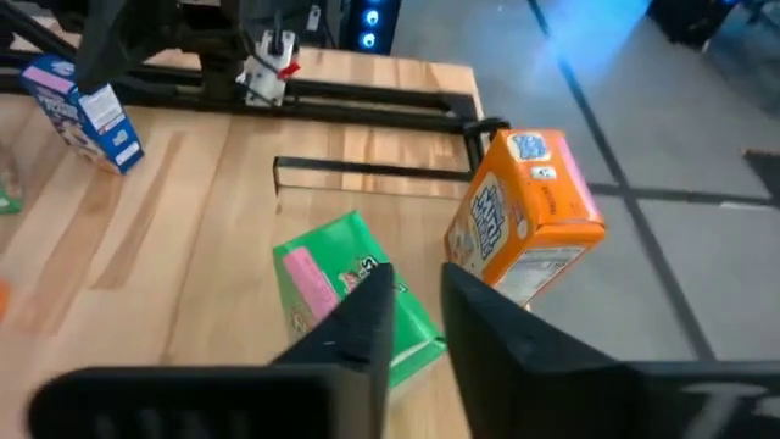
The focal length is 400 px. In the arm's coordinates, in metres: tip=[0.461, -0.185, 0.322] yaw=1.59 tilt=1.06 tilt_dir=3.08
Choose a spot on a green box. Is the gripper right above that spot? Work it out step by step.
Green box: at (339, 245)
Going straight down, the gripper lands at: (400, 342)
Offset right in the image ≈ -0.025 m
Offset up in the image ≈ 0.040 m
Image right, in the arm's axes = (cos(yaw), sin(yaw)) = (cos(1.59), sin(1.59)) = (-0.019, 1.000)
Image up, in the arm's axes = (-sin(yaw), cos(yaw)) = (-1.000, -0.019)
Move = offset right × image right + offset up × image up = -0.025 × (-0.019, 1.000) + 0.040 × (-1.000, -0.019) = (-0.040, -0.026) m
Target = tip + move = (0.461, -0.185) + (-0.040, -0.026) = (0.421, -0.211) m
Distance to move = √((-0.040)² + (-0.026)²) = 0.048 m
Lined up (within 0.02 m)? 0.048 ≥ 0.02, so no
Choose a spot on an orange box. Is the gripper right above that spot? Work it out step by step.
Orange box: at (527, 226)
Going straight down, the gripper lands at: (400, 342)
Offset right in the image ≈ 0.066 m
Offset up in the image ≈ 0.068 m
Image right, in the arm's axes = (cos(yaw), sin(yaw)) = (cos(1.59), sin(1.59)) = (-0.019, 1.000)
Image up, in the arm's axes = (-sin(yaw), cos(yaw)) = (-1.000, -0.019)
Move = offset right × image right + offset up × image up = 0.066 × (-0.019, 1.000) + 0.068 × (-1.000, -0.019) = (-0.069, 0.065) m
Target = tip + move = (0.461, -0.185) + (-0.069, 0.065) = (0.392, -0.120) m
Distance to move = √((-0.069)² + 0.065²) = 0.095 m
Lined up (within 0.02 m)? 0.095 ≥ 0.02, so no
